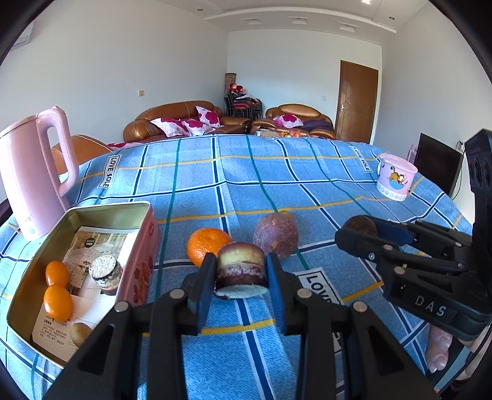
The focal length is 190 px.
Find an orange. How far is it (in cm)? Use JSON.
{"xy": [205, 241], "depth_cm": 17.5}
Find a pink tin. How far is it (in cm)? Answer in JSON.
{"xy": [397, 172], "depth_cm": 29.3}
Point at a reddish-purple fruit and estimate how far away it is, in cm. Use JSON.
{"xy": [275, 232], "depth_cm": 17.4}
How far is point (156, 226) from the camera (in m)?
0.206
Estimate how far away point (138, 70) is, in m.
1.784
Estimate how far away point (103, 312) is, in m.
0.125
